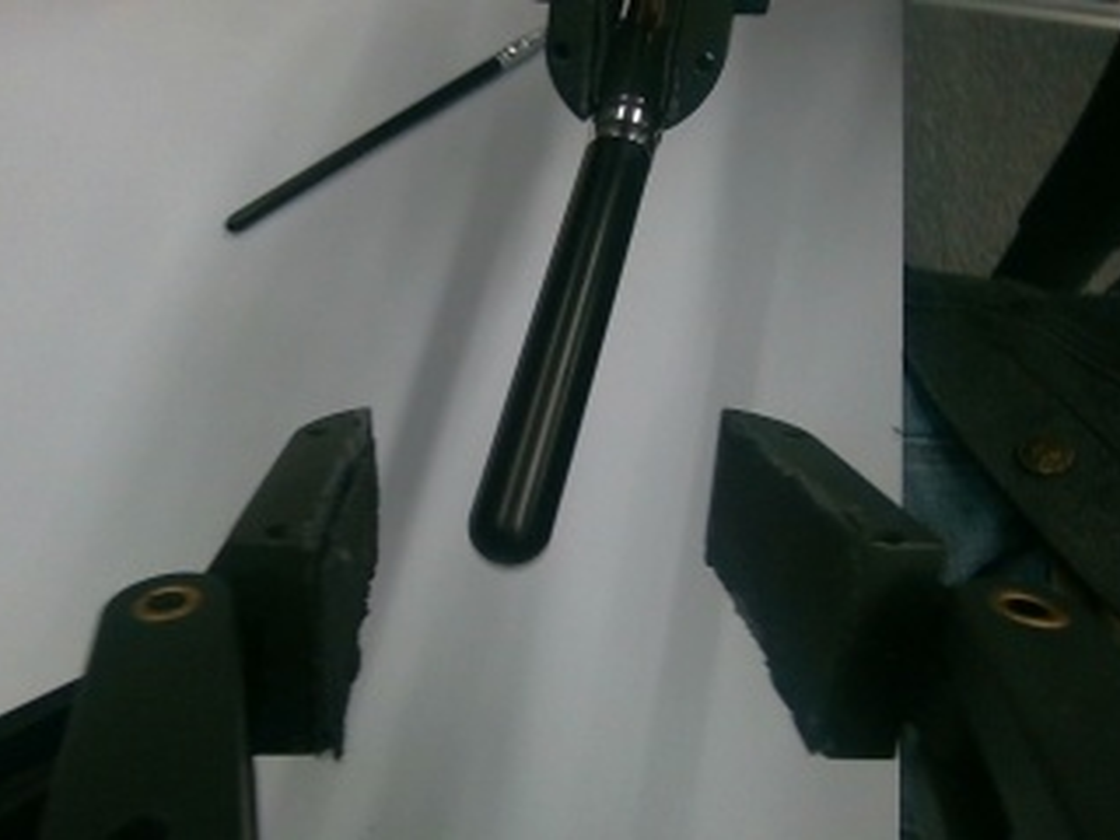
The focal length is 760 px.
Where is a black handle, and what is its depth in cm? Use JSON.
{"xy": [523, 481], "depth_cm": 10.5}
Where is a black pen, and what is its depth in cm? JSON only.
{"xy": [523, 47], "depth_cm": 27.6}
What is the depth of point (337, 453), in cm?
8.9
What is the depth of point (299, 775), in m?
0.19
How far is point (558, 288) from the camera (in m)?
0.12
